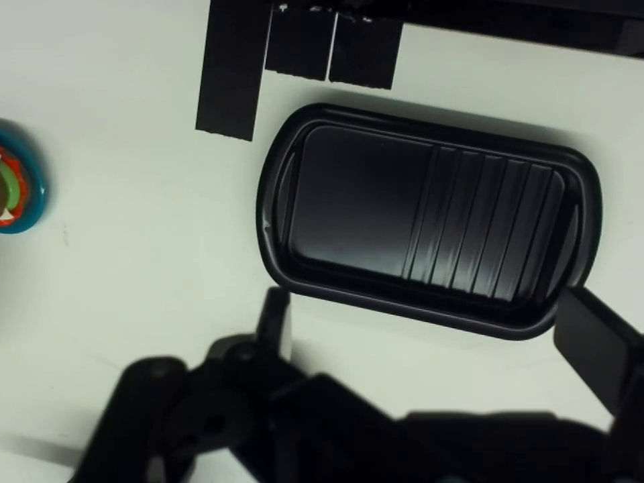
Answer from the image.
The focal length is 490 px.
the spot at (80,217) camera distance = 45.1 cm.
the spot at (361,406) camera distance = 9.1 cm.
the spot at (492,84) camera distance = 37.1 cm.
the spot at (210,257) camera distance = 44.1 cm.
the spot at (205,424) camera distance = 11.3 cm.
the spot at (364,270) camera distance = 41.8 cm.
